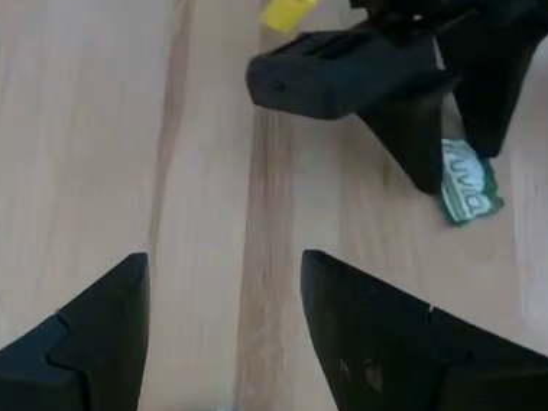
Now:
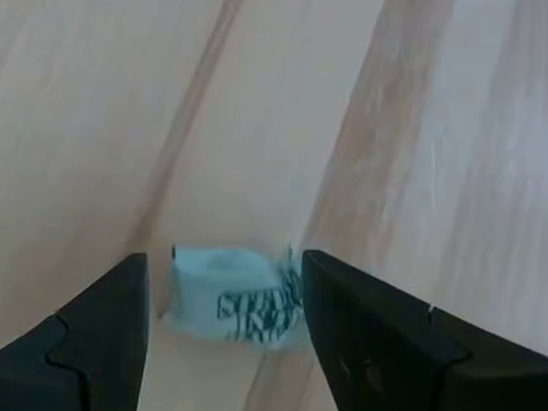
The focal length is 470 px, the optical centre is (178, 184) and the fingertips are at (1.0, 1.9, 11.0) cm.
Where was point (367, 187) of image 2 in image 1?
[267, 344]
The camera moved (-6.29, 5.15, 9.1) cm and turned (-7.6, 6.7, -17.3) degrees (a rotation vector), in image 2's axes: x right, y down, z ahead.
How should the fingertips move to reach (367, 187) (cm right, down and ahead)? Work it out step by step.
In image 1: (267, 344)
Lens distortion: small
Corrected for the turn = (267, 344) rotated by (7.6, -6.7, 17.3) degrees = (170, 287)
Shift in x = 170 - 367 = -197 px
Pixels from centre = 170 - 178 = -8 px
Depth = (focal length * move right - pixels from centre * move ahead) / shift = (470 * (-6.29) - (-8) * 9.1) / (-197) = (-2956.3 - (-72.8)) / (-197) = -2883.5 / (-197) = 14.6 cm
Right of the camera = (x - centre x) * depth / focal length = (367 - 178) * 14.6 / 470 = 5.9 cm
Down from the camera = (y - centre y) * depth / focal length = (187 - 184) * 14.6 / 470 = 0.1 cm
Offset = (right, down, depth) - fingertips = (5.9, 0.1, 14.6) - (1.0, 1.9, 11.0) = (4.9, -1.8, 3.6) cm
Between the fingers? no
